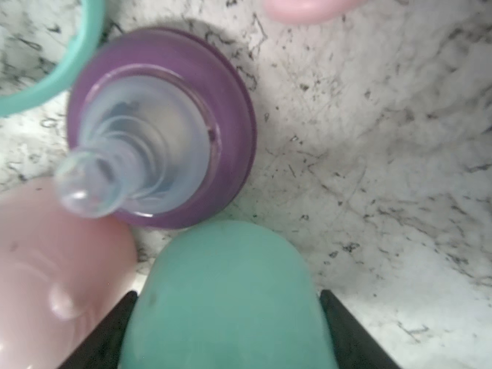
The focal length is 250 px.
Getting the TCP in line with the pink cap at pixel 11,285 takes 0.06 m left and 0.03 m up.
